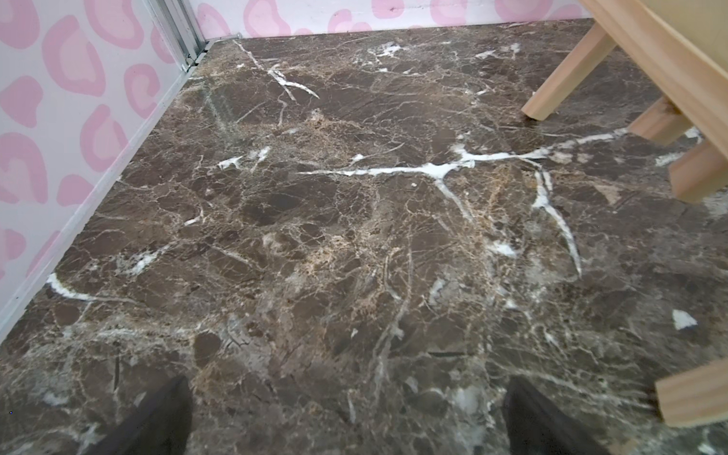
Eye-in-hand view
How far is the spot at pixel (x=169, y=210) from the spot at pixel (x=26, y=24)? (in cm) Round it. Just the number.
20
How far into the scene is the spot at pixel (x=190, y=349), counting from the camera? (in cm) Round it. Just the number.
17
Work out how far the spot at pixel (x=17, y=143) is from the camera's viewpoint. (in cm) Round it. Just the number.
24
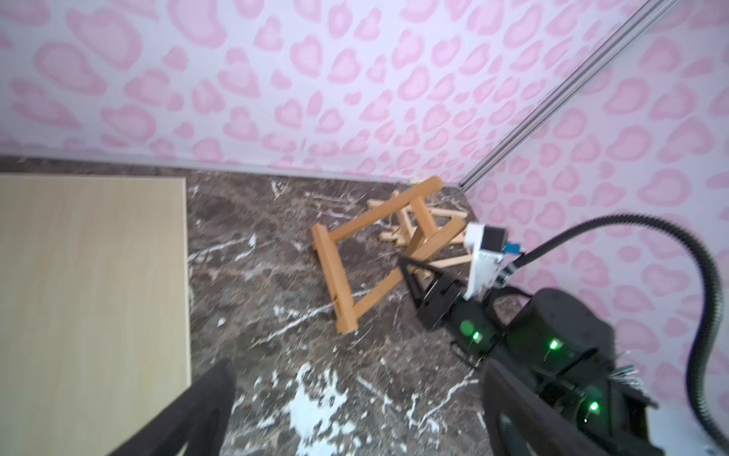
How far is the spot at pixel (x=609, y=157) from the spot at pixel (x=241, y=358)? (in cm) Round it. Just the number.
87
How far into the scene is the spot at pixel (x=241, y=358), counting from the camera? (in cm) Round it. Just the number.
38
Work out how far the spot at pixel (x=316, y=299) is from the camera's viewpoint. (in cm) Round it. Just the number.
48
